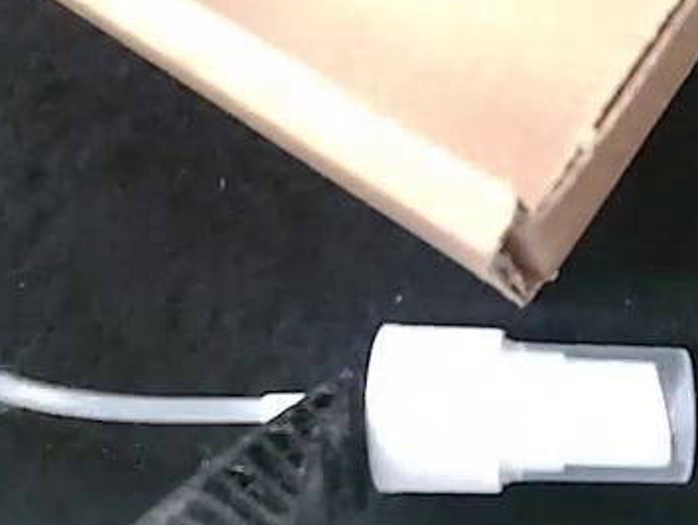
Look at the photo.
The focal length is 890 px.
depth order the spot at 206,36 vs the spot at 614,186 - farther: The spot at 614,186
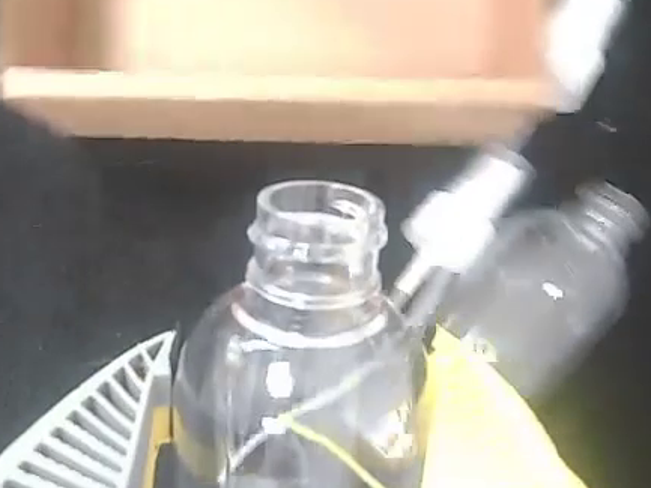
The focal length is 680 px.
depth order the spot at 149,466 vs the brown cardboard box at 262,101 - farther: The brown cardboard box at 262,101
